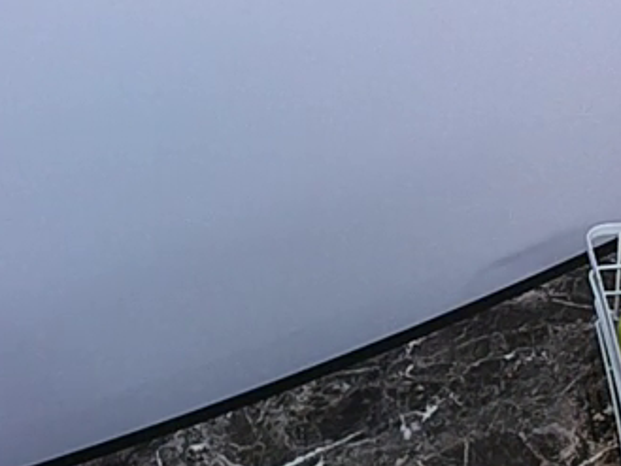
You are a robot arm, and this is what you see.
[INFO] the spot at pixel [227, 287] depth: 55.9 cm
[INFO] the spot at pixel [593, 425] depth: 48.6 cm
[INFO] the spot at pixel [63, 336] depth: 52.7 cm
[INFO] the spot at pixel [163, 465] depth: 54.0 cm
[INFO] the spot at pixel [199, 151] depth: 49.2 cm
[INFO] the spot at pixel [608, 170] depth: 65.3 cm
